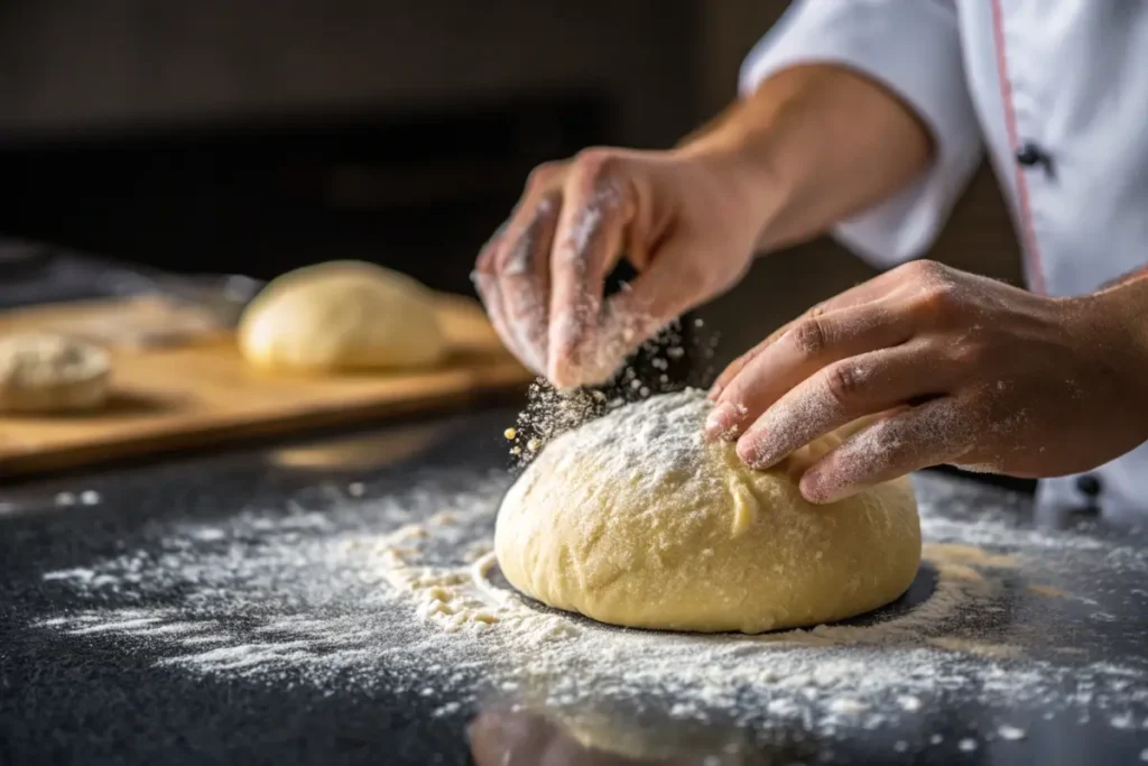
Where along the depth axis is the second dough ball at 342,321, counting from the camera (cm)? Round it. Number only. 141
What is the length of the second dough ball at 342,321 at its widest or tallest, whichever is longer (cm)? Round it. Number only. 13
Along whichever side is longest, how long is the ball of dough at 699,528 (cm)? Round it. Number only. 19
